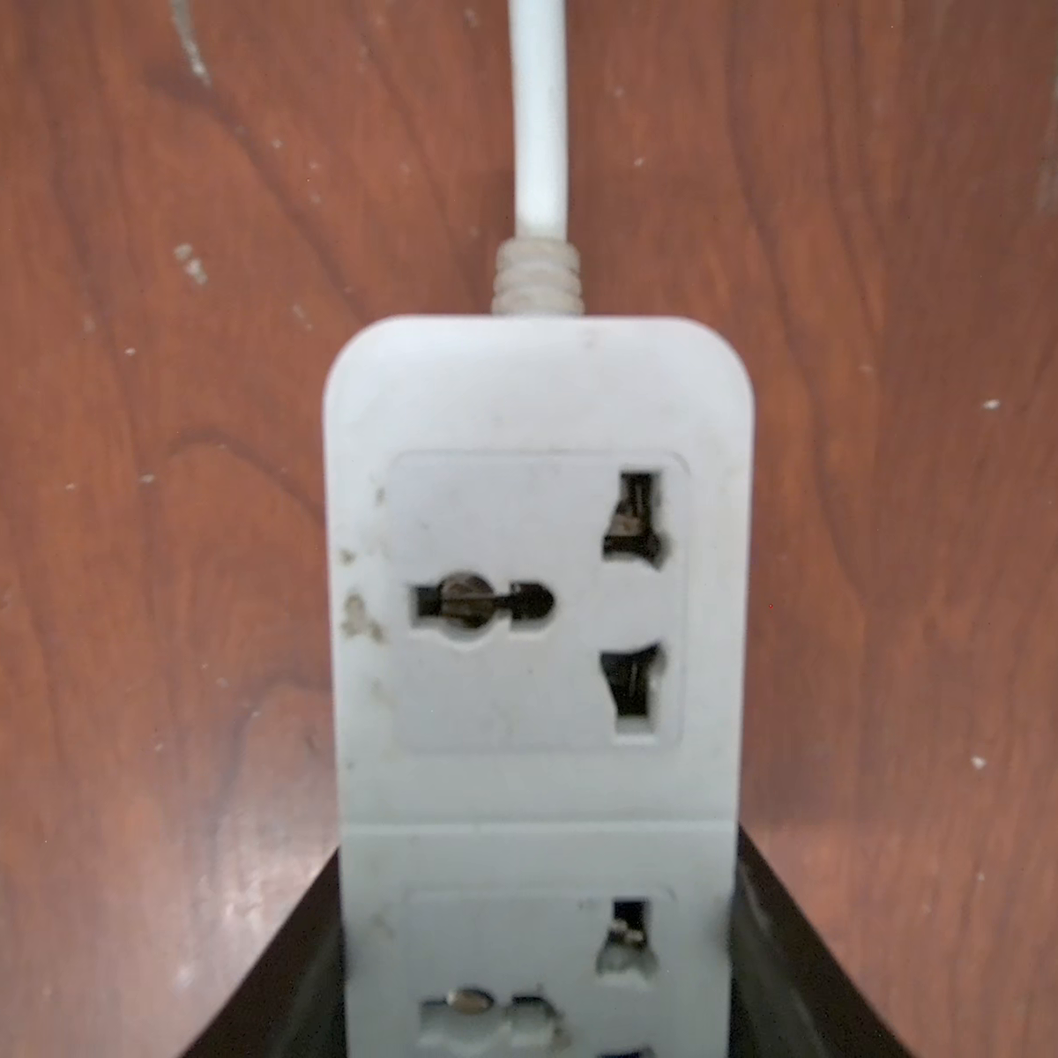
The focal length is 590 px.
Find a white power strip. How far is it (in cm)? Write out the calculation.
Location: (537, 450)
Endpoints: (333, 687), (741, 687)
Apparent size = 741 − 333 = 408 px
True size ≈ 4.6 cm
Depth = focal length × true size / apparent size = 590 × 4.6 / 408 = 6.7 cm
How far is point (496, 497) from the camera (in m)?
0.065
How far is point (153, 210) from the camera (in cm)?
9.0
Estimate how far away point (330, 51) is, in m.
0.089
